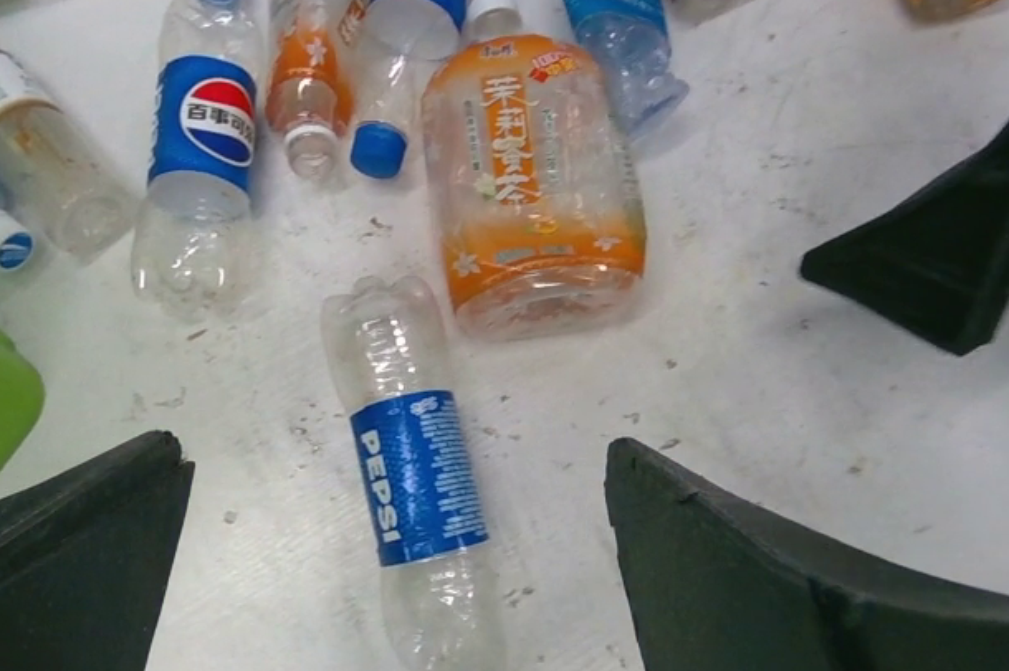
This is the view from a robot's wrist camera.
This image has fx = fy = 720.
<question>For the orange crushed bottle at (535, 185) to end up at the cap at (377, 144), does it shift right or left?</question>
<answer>left</answer>
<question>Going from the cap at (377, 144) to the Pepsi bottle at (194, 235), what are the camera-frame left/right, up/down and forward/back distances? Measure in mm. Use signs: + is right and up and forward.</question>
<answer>(-99, -52, -9)</answer>
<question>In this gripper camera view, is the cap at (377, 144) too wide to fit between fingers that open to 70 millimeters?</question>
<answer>Nope.</answer>
